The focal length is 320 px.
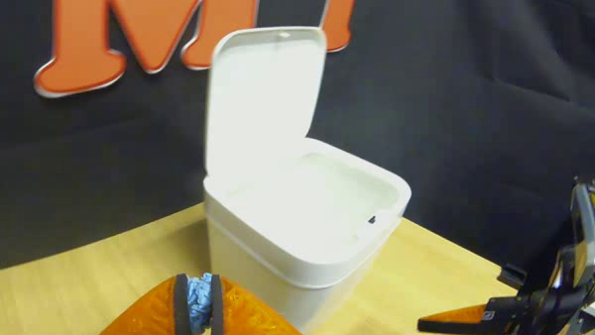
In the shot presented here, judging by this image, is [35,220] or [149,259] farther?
[149,259]

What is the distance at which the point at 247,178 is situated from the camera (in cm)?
40.7

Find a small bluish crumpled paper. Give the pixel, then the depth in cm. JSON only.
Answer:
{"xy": [198, 300], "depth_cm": 11.7}

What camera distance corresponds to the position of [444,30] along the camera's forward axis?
2.258ft

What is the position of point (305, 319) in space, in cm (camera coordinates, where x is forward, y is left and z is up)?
(35.2, -2.4, -21.0)

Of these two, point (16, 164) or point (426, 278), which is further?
point (426, 278)

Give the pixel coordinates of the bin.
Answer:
[302,227]

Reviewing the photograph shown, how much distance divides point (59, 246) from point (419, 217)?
38.12 inches

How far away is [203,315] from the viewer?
11.3cm

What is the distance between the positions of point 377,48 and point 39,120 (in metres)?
0.829

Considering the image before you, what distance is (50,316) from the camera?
37.6 centimetres

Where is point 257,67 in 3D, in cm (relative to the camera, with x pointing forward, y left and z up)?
(33.7, 4.1, 12.6)

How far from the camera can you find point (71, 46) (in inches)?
11.12

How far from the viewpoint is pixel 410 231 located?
2.347 feet

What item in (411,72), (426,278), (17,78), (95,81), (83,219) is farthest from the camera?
(411,72)

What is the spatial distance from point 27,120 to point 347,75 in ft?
2.491

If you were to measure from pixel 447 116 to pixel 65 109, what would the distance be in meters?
0.841

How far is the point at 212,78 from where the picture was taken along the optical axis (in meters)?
0.296

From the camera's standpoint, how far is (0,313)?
1.066 feet

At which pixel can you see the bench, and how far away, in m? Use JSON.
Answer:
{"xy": [31, 301], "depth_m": 0.379}
